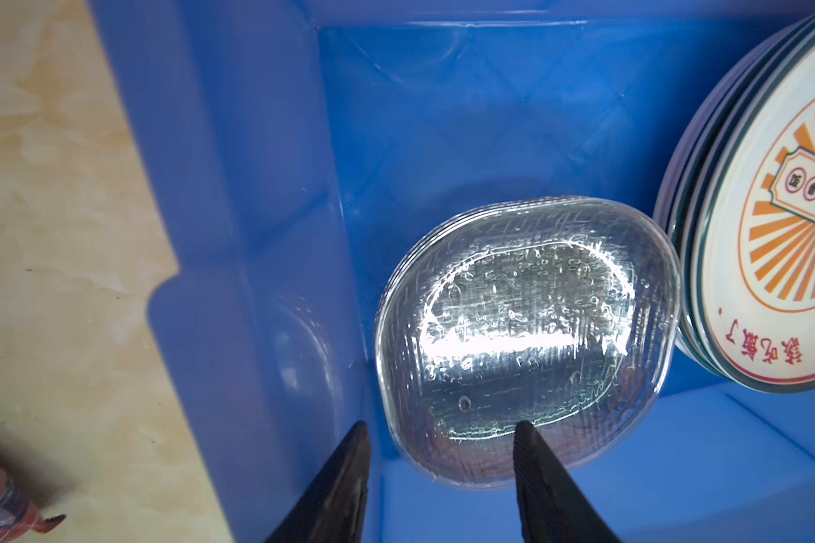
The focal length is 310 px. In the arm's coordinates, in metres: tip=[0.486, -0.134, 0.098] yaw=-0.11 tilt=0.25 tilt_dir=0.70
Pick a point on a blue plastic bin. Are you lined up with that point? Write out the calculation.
Blue plastic bin: at (339, 110)
Spot straight below the gripper: (421, 344)
Gap right in the image: about -0.031 m
Gap up in the image: about 0.094 m
Image right, in the arm's axes = (cos(yaw), sin(yaw)) = (cos(-0.11), sin(-0.11)) = (0.994, -0.110)
Image up, in the arm's axes = (-sin(yaw), cos(yaw)) = (0.110, 0.994)
Move = gap right * image right + gap up * image up = -0.031 * (0.994, -0.110) + 0.094 * (0.110, 0.994) = (-0.020, 0.097) m
Target = tip + move = (0.486, -0.134) + (-0.020, 0.097) = (0.466, -0.037) m
Length of the move = sqrt((-0.020)^2 + 0.097^2) = 0.099 m
Lined up (within 0.02 m)? 0.099 >= 0.02, so no
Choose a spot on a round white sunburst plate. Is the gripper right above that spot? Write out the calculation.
Round white sunburst plate: at (795, 255)
Spot straight below the gripper: (421, 344)
Gap right in the image: about 0.203 m
Gap up in the image: about 0.027 m
Image right, in the arm's axes = (cos(yaw), sin(yaw)) = (cos(-0.11), sin(-0.11)) = (0.994, -0.110)
Image up, in the arm's axes = (-sin(yaw), cos(yaw)) = (0.110, 0.994)
Move = gap right * image right + gap up * image up = 0.203 * (0.994, -0.110) + 0.027 * (0.110, 0.994) = (0.205, 0.005) m
Target = tip + move = (0.486, -0.134) + (0.205, 0.005) = (0.691, -0.129) m
Length of the move = sqrt(0.205^2 + 0.005^2) = 0.205 m
Lined up (within 0.02 m)? 0.205 >= 0.02, so no
